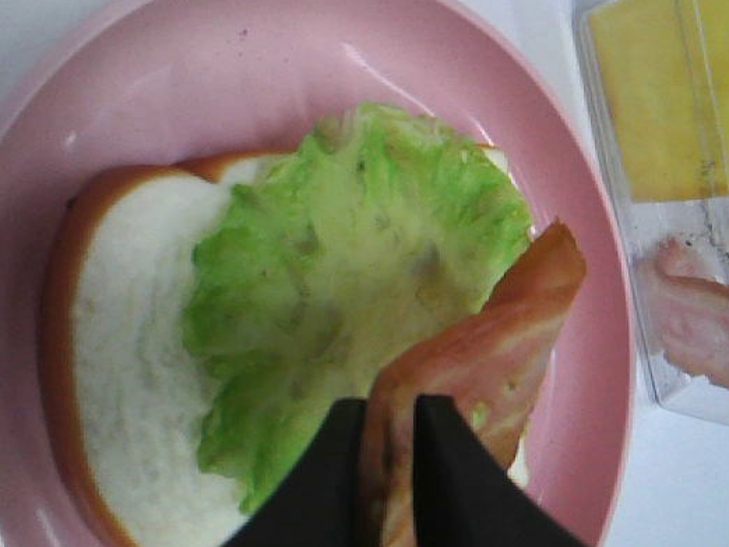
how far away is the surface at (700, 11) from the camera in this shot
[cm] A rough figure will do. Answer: 23 centimeters
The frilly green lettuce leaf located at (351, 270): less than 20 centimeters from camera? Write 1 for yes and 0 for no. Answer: 1
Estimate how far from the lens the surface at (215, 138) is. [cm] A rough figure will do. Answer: 17 centimeters
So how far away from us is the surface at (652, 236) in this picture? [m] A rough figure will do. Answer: 0.28 meters
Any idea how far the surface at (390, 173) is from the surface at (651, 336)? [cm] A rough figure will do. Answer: 18 centimeters
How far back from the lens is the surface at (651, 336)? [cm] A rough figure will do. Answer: 30 centimeters
